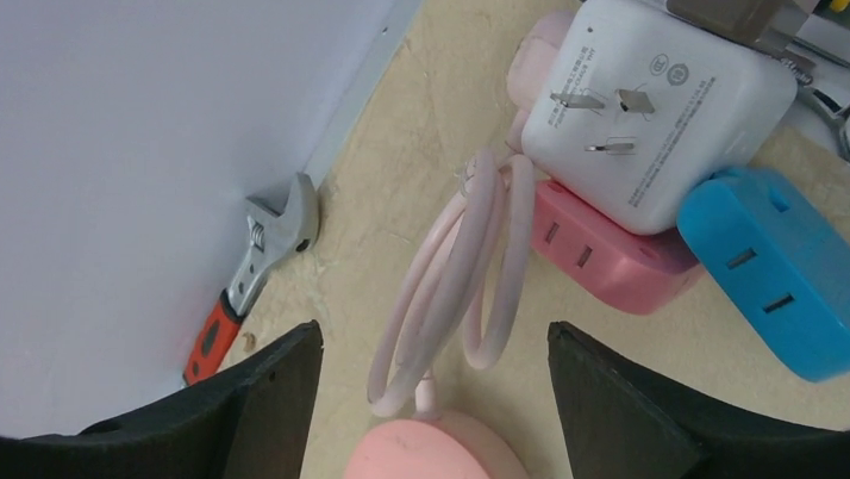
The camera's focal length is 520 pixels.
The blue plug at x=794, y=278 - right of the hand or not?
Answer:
Yes
